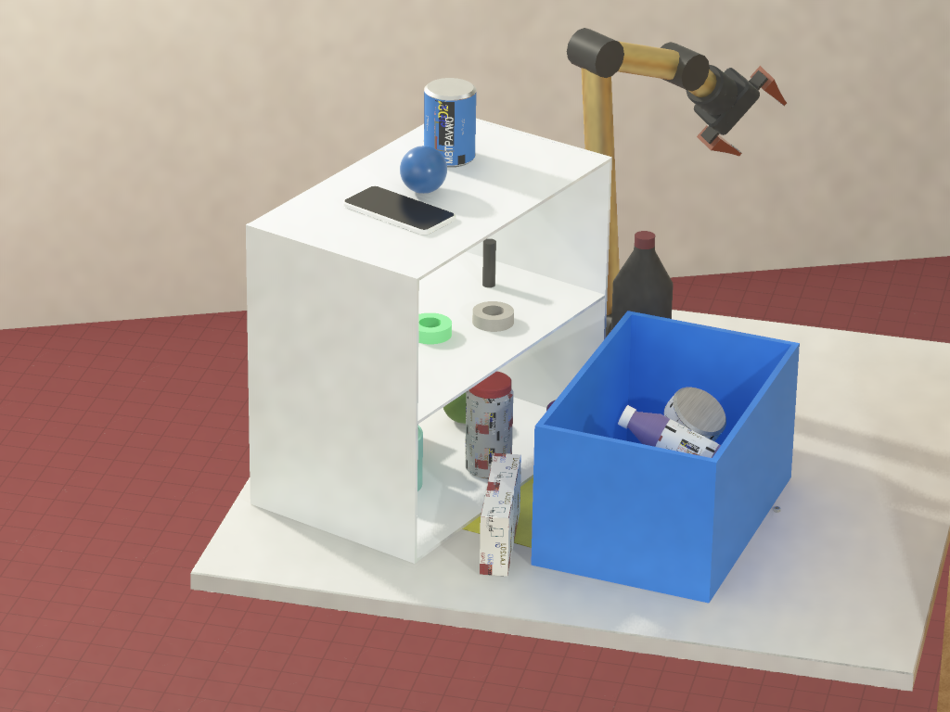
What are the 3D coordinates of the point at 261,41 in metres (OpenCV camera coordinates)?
(-0.432, -0.637, 7.197)

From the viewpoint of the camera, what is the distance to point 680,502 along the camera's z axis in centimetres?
480.7

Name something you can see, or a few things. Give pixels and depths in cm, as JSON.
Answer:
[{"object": "can", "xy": [451, 120], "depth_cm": 502.2}]

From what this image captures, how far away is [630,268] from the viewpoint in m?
5.18

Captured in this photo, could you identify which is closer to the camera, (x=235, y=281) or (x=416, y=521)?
(x=416, y=521)

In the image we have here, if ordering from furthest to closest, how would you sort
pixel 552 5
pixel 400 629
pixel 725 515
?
pixel 552 5 > pixel 400 629 > pixel 725 515

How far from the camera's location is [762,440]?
4972 millimetres

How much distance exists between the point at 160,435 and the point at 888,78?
1.75 metres

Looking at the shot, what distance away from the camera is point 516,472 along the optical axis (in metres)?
4.99

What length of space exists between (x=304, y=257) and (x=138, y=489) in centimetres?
202.9

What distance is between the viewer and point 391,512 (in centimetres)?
493.1

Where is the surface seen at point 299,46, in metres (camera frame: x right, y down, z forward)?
(-0.357, -0.627, 7.219)

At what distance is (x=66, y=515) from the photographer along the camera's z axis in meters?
6.70

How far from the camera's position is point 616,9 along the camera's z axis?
24.026 feet

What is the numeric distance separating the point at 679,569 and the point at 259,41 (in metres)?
2.62

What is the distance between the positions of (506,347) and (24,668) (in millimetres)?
1546

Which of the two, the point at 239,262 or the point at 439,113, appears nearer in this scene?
the point at 439,113

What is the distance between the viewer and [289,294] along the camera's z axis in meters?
4.88
